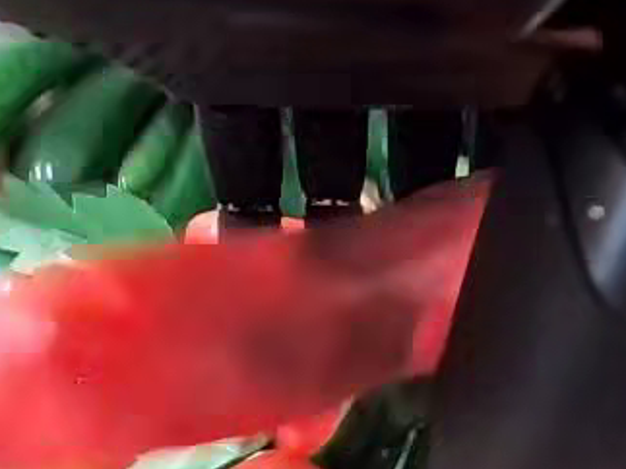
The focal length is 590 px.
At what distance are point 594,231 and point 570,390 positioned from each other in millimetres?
15

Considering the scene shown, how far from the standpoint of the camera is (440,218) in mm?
97

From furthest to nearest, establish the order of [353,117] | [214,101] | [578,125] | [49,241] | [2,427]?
[49,241] → [353,117] → [214,101] → [2,427] → [578,125]

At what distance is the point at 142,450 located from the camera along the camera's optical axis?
80mm

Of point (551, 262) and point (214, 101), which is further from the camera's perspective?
point (214, 101)

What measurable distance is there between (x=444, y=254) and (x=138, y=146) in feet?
0.710

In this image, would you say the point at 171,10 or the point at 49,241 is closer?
the point at 171,10

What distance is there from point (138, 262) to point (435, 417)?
0.149 feet

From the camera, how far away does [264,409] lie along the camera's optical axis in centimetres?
8.9

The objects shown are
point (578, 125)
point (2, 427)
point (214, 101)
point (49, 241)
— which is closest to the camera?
point (578, 125)

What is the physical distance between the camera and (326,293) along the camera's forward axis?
91mm

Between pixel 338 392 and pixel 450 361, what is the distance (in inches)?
1.13

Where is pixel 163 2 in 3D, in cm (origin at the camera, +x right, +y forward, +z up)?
(-1.4, 5.8, 2.2)

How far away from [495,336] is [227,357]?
0.041 m

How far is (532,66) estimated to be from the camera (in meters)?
0.060

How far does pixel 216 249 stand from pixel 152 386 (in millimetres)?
22

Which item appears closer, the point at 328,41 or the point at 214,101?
the point at 328,41

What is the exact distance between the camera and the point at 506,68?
0.203ft

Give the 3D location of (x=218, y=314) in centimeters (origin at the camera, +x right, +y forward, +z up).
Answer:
(-1.3, 8.5, -1.1)

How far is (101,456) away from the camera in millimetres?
77

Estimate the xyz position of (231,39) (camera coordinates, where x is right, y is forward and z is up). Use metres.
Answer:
(-0.008, 0.065, 0.021)

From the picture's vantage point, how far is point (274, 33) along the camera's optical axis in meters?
0.062

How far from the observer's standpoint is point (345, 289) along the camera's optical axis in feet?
0.302
